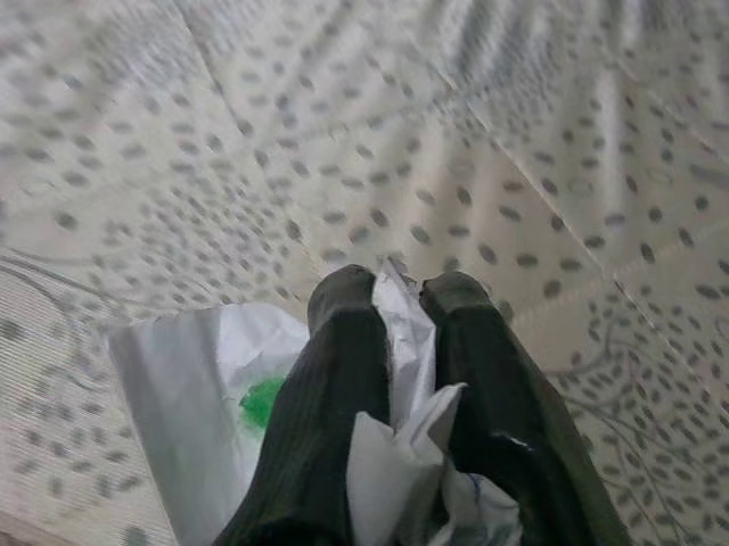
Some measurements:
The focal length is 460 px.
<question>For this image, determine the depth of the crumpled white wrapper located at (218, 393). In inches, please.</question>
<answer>4.9 inches.</answer>
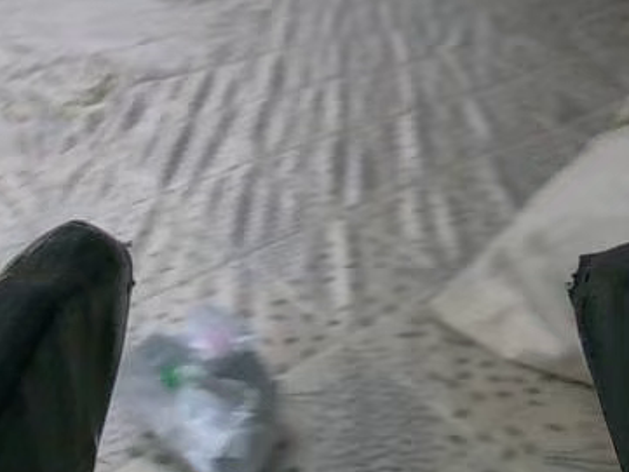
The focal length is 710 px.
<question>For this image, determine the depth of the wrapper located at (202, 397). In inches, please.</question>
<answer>12.7 inches.</answer>
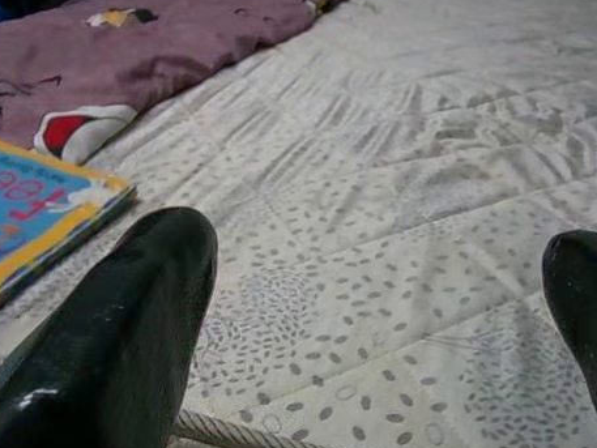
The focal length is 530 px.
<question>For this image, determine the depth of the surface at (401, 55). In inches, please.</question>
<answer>30.2 inches.</answer>
